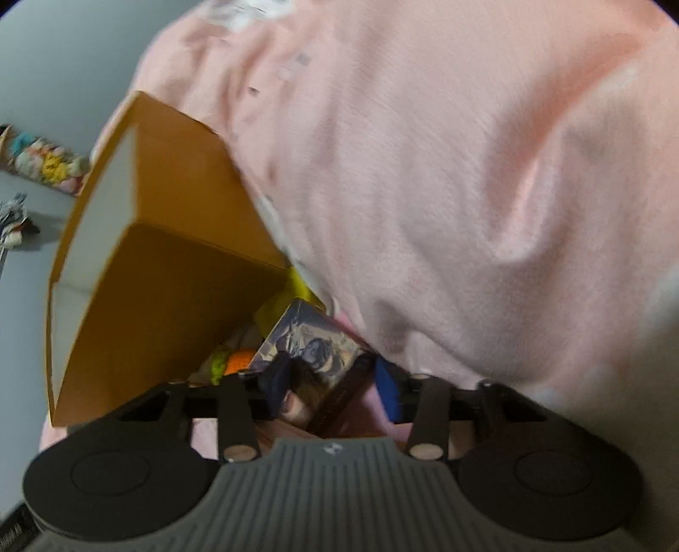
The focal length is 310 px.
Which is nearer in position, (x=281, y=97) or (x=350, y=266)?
(x=350, y=266)

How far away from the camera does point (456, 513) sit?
0.123 ft

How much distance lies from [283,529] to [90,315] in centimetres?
17.0

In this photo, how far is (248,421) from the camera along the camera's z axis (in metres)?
0.070

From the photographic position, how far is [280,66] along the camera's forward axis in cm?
25.8

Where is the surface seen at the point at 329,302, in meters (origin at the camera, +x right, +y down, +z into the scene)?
(-0.003, 0.009, 0.188)

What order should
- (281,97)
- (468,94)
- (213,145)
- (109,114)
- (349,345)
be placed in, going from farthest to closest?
(109,114) > (213,145) > (281,97) > (349,345) > (468,94)

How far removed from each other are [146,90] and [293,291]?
0.423m

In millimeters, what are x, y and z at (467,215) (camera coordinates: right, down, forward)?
(28, -15, 63)

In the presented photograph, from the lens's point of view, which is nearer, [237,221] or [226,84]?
[237,221]

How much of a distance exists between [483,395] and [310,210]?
10.8 centimetres

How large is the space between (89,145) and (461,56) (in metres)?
2.322

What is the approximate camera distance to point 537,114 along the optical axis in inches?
1.87

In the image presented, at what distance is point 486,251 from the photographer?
61mm

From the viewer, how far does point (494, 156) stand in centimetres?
5.5

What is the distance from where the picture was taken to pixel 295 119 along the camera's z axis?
134mm

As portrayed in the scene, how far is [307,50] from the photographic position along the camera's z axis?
224 mm

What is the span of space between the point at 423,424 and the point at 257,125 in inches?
9.37

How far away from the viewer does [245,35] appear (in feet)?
0.990

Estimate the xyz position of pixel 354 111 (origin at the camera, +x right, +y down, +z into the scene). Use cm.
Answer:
(0.7, -5.9, 9.6)

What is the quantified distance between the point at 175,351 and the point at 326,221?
0.155 m

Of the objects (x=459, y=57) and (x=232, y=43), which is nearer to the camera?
(x=459, y=57)

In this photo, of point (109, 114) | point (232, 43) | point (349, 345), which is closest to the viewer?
point (349, 345)
